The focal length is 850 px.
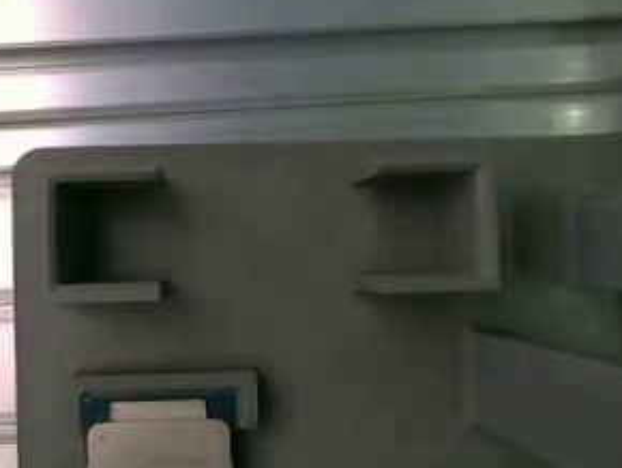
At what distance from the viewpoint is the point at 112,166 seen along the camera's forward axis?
0.757 ft

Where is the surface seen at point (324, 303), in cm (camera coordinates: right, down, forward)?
(0.4, 2.2, 27.4)

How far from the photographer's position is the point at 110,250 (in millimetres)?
265

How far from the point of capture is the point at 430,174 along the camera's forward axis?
9.85 inches

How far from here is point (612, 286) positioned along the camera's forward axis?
0.859ft

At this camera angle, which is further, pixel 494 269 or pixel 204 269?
pixel 204 269

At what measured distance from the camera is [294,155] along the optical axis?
0.898ft

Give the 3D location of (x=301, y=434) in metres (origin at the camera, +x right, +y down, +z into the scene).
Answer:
(-0.003, 0.064, 0.272)

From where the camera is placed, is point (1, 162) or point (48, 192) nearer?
point (48, 192)

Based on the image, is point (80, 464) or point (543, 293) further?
point (543, 293)

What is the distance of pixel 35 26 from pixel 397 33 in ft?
0.391

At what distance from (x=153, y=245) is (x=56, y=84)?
62 millimetres

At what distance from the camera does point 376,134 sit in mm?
284

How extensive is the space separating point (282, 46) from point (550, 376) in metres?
0.133

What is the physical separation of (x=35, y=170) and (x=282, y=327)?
0.093 m

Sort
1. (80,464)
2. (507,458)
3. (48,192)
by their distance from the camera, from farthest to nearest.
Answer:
(507,458), (80,464), (48,192)

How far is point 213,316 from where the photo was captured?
0.882 ft

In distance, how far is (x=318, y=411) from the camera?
10.75 inches

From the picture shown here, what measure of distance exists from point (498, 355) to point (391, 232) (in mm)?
50

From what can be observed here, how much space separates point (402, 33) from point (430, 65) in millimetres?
14

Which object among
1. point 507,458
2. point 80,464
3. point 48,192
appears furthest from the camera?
point 507,458

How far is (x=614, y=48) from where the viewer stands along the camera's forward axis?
0.974 ft

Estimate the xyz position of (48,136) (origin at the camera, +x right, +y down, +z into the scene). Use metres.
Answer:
(-0.085, -0.032, 0.269)
